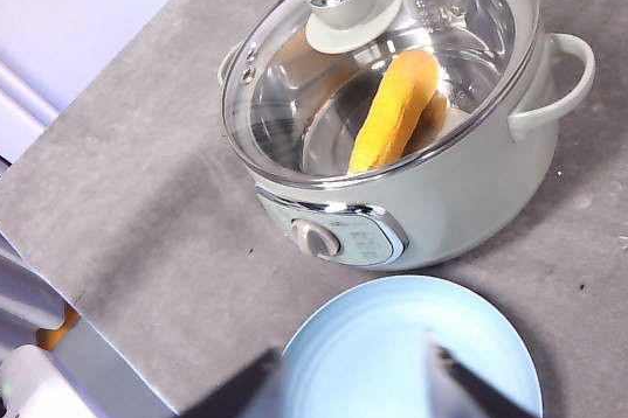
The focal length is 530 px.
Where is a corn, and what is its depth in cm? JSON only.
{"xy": [394, 110], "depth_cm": 41.3}
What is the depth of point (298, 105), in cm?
47.6
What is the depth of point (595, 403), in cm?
33.9
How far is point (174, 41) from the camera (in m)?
0.77
